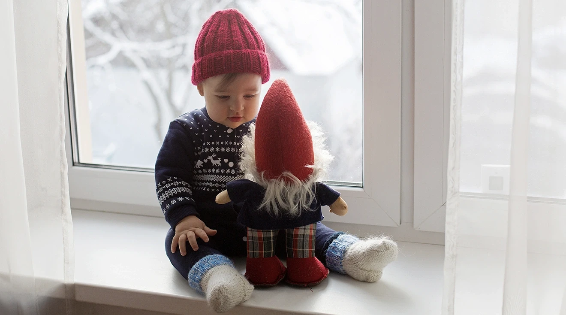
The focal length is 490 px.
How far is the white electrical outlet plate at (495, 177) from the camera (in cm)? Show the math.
Edge pixels: (495, 164), (495, 194)
True span ≈ 3.9 cm
Span in pixels = 194 − 164 = 30 px
Depth = focal length × true span ÷ span in pixels = 490 × 3.9 ÷ 30 = 63.7 cm
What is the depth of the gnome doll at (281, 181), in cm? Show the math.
Edge pixels: (262, 100), (328, 275)
True span ≈ 31.0 cm
Span in pixels = √((328 − 262)² + (275 − 100)²) = 187 px
Depth = focal length × true span ÷ span in pixels = 490 × 31.0 ÷ 187 = 81.2 cm
